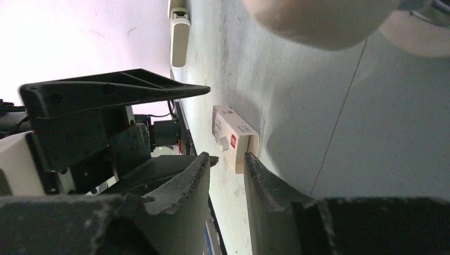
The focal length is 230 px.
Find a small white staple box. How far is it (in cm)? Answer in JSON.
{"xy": [236, 137], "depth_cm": 15.4}
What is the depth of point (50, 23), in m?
0.61
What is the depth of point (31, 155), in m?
0.15
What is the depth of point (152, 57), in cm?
74.0
